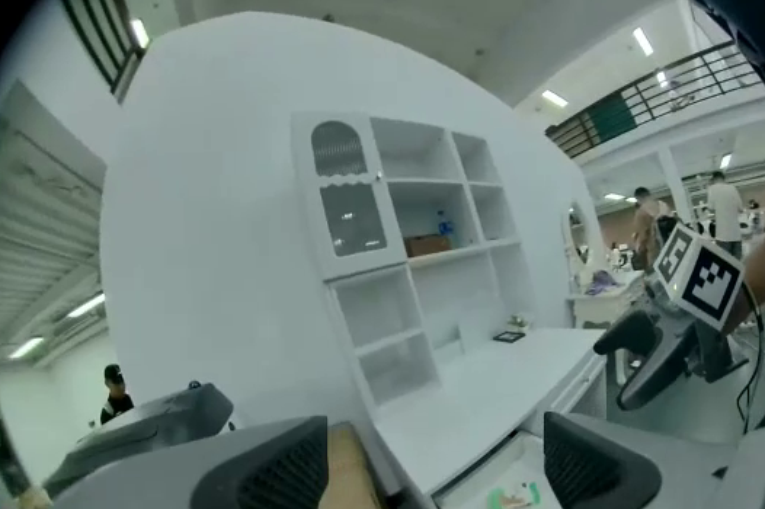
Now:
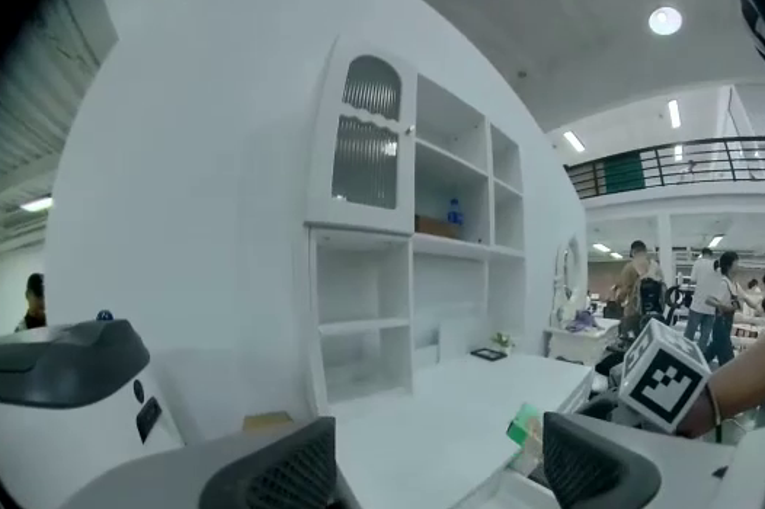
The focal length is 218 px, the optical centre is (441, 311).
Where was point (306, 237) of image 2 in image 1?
[326, 289]
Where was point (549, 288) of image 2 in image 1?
[560, 258]
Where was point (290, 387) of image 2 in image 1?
[347, 401]
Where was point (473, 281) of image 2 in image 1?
[480, 274]
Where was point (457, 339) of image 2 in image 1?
[478, 329]
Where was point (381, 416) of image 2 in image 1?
[418, 408]
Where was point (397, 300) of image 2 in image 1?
[413, 313]
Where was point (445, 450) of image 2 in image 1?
[466, 423]
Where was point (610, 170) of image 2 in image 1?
[597, 118]
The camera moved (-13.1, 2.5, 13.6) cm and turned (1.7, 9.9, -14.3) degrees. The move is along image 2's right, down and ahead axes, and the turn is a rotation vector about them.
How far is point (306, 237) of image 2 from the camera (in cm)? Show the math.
Match in image 1: (326, 289)
Lens distortion: too large to triangulate
Estimated depth ≈ 46.3 cm
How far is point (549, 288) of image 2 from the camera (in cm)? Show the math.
Match in image 1: (560, 258)
Lens distortion: too large to triangulate
Estimated depth ≈ 179.0 cm
